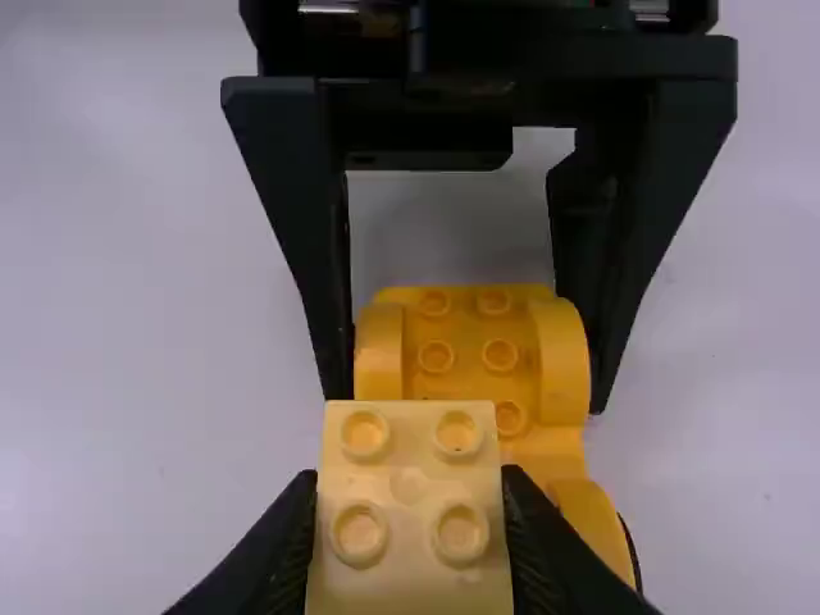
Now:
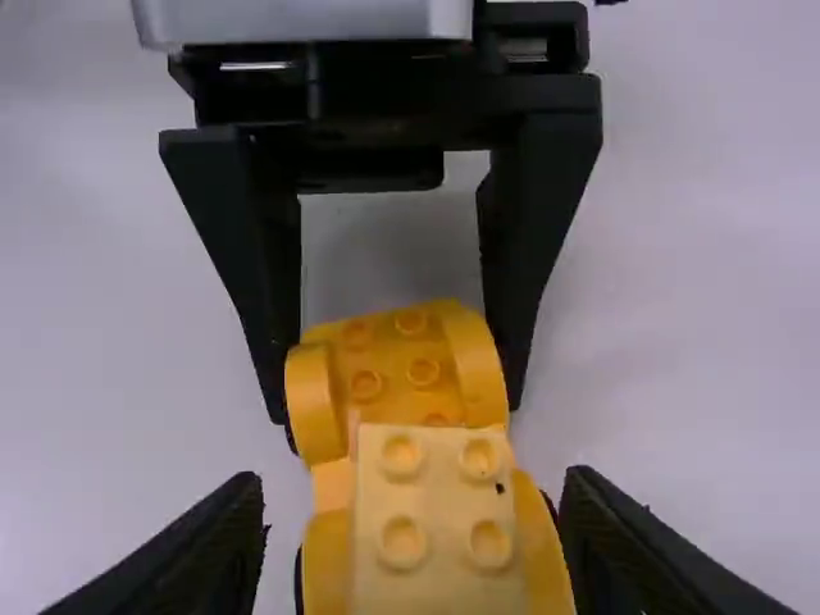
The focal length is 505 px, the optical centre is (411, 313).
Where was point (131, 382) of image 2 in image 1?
[164, 344]
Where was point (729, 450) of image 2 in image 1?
[799, 454]
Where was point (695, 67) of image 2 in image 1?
[770, 40]
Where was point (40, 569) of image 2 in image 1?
[72, 533]
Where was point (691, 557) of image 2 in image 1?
on the gripper
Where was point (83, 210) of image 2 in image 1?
[112, 159]
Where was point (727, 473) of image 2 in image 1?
[796, 478]
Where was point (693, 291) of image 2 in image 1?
[763, 283]
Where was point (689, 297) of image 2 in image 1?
[759, 290]
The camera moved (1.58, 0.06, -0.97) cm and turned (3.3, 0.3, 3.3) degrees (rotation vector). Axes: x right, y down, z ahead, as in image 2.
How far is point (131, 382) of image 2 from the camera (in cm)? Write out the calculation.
Match in image 1: (164, 344)
Lens distortion: small
Without the rotation = (164, 344) rotated by (-3.3, -0.3, -3.3) degrees = (162, 388)
Parallax in x = 162 − 131 = 31 px
Pixels from centre = 162 − 411 = -249 px
Depth = (focal length × move right − pixels from centre × move ahead) / parallax = (505 × 1.58 − (-249) × (-0.97)) / 31 = (797.9 − 241.53) / 31 = 556.37 / 31 = 17.9 cm
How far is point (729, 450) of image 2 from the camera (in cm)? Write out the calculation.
Match in image 1: (799, 454)
Lens distortion: small
Without the rotation = (799, 454) rotated by (-3.3, -0.3, -3.3) degrees = (810, 462)
Parallax in x = 810 − 729 = 81 px
Pixels from centre = 810 − 411 = 399 px
Depth = (focal length × move right − pixels from centre × move ahead) / parallax = (505 × 1.58 − 399 × (-0.97)) / 81 = (797.9 − (-387.03)) / 81 = 1184.93 / 81 = 14.6 cm
